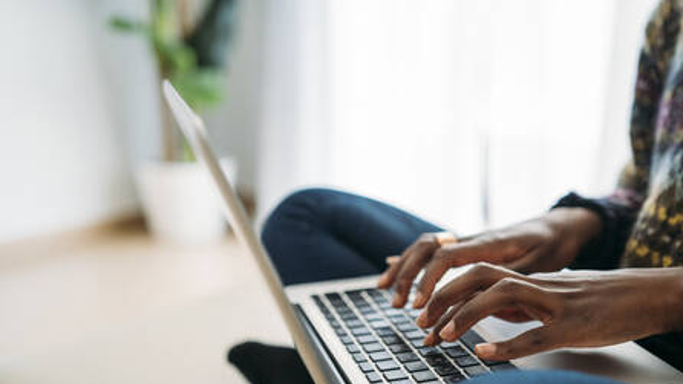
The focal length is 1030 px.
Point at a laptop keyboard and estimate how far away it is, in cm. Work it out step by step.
Location: (398, 348)
Endpoints: (313, 299), (509, 369)
Apparent span = √((509 - 313)² + (369 - 299)²) = 208 px
Real span ≈ 13.8 cm
Depth = focal length × real span / apparent span = 1030 × 13.8 / 208 = 68.3 cm
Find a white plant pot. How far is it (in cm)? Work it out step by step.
Location: (183, 201)
Endpoints: (137, 169), (225, 230)
Apparent span = √((225 - 137)² + (230 - 169)²) = 107 px
Real span ≈ 20.2 cm
Depth = focal length × real span / apparent span = 1030 × 20.2 / 107 = 194.4 cm
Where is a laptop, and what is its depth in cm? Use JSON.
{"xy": [388, 338], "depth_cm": 70.2}
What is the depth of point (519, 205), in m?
1.62
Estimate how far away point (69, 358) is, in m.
0.87
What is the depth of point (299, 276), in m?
0.87
